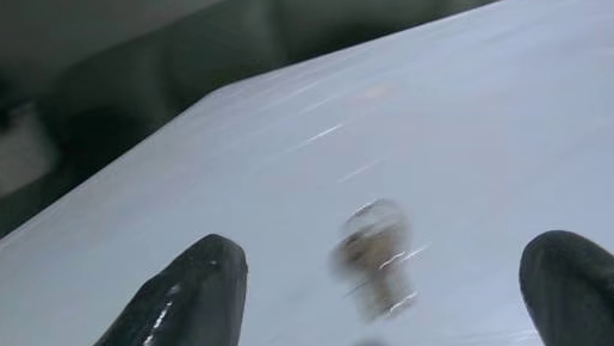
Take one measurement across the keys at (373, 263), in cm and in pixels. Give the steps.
Actual size ~ 3.0 cm
Edge pixels: (346, 280), (408, 242)
Apparent size = sqrt((408 - 346)**2 + (280 - 242)**2) = 73 px
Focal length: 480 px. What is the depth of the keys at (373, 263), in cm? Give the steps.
Distance = focal length * actual size / apparent size = 480 * 3.0 / 73 = 19.7 cm
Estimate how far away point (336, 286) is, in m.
0.19
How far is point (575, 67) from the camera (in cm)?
34.5
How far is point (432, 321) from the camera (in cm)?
15.8
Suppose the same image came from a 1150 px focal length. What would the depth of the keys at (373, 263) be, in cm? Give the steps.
Distance = focal length * actual size / apparent size = 1150 * 3.0 / 73 = 47.3 cm
